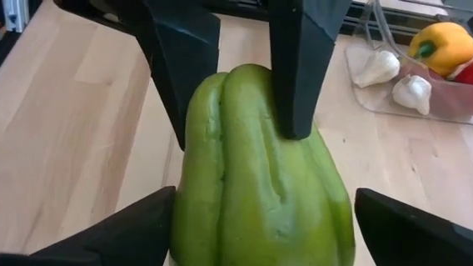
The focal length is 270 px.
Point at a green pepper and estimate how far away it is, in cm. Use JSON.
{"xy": [263, 243], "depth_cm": 8.0}
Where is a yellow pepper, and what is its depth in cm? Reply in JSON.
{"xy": [443, 46], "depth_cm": 40.4}
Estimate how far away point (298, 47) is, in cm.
7.6
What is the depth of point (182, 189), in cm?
9.4
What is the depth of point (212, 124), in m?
0.090
